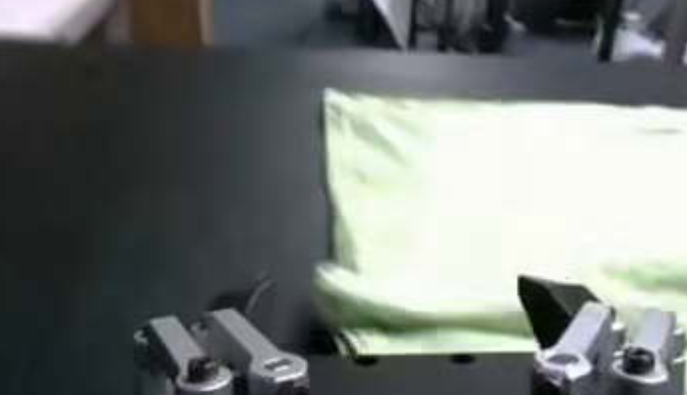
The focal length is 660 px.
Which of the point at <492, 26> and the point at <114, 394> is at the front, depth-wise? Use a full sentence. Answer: Comparing how far the point at <492, 26> and the point at <114, 394> are from the camera, the nearer is the point at <114, 394>.
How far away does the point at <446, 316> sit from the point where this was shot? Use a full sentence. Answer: From the lens, the point at <446, 316> is about 0.283 m away.
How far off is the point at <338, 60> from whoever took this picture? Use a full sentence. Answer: The distance from the camera to the point at <338, 60> is 0.598 m.
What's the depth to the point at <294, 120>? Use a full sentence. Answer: Relative to the camera, the point at <294, 120> sits at a depth of 0.477 m.
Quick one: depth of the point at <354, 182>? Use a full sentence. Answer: The point at <354, 182> has a depth from the camera of 0.396 m.
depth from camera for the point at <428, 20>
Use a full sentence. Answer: Along the camera's viewing axis, the point at <428, 20> is 3.329 m out.
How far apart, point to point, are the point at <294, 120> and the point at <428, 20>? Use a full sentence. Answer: The estimated distance from the point at <428, 20> to the point at <294, 120> is 3.016 m.
